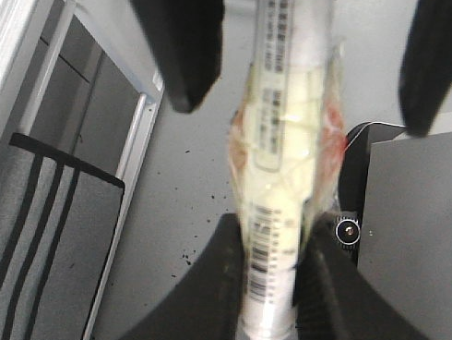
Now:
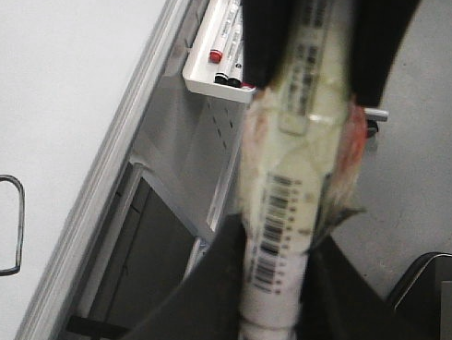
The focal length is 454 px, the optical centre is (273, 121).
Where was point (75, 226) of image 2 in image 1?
[3, 32]
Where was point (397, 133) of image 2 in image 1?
[346, 13]
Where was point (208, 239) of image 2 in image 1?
[155, 99]
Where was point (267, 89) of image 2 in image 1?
moved
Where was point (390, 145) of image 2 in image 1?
[339, 24]
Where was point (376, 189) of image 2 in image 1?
hidden
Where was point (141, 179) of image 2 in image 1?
[75, 17]
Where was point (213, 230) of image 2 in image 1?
[158, 89]
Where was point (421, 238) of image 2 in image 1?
[359, 111]
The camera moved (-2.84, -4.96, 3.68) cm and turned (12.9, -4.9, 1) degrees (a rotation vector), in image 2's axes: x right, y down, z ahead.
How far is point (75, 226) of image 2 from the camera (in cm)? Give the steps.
In image 1: (3, 32)
Lens distortion: small
Corrected for the turn = (3, 32) rotated by (-12.9, 4.9, -1) degrees = (57, 141)
Disparity in y = 141 − 226 = -85 px
Pixels from centre = 141 − 121 = 20 px
Depth = (focal length × move down − pixels from centre × move ahead) / disparity = (454 × (-4.96) − 20 × 3.68) / (-85) = (-2251.84 − 73.6) / (-85) = -2325.44 / (-85) = 27.4 cm
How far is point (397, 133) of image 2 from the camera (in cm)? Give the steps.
In image 1: (346, 13)
Lens distortion: small
Corrected for the turn = (346, 13) rotated by (-12.9, 4.9, -1) degrees = (383, 115)
Disparity in y = 115 − 133 = -18 px
Pixels from centre = 115 − 121 = -6 px
Depth = (focal length × move down − pixels from centre × move ahead) / disparity = (454 × (-4.96) − (-6) × 3.68) / (-18) = (-2251.84 − (-22.08)) / (-18) = -2229.76 / (-18) = 123.9 cm
